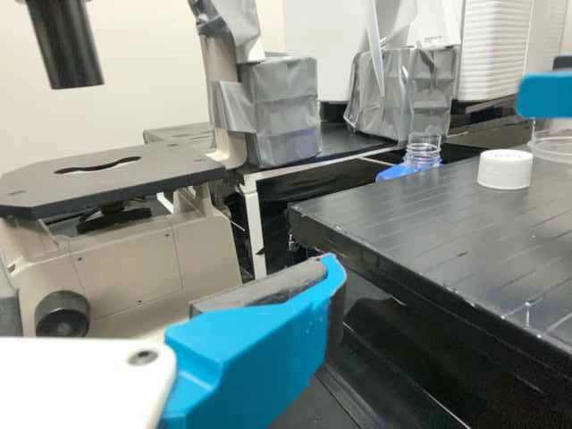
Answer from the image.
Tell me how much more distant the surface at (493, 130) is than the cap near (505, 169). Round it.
0.36 m
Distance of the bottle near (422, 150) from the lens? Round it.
0.41 m
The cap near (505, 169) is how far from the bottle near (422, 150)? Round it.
0.10 m
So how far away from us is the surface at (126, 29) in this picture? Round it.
0.91 m
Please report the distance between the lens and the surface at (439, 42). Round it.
0.49 m
